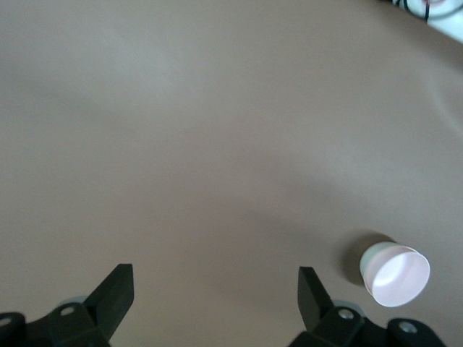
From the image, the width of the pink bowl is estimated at 11.3 centimetres.
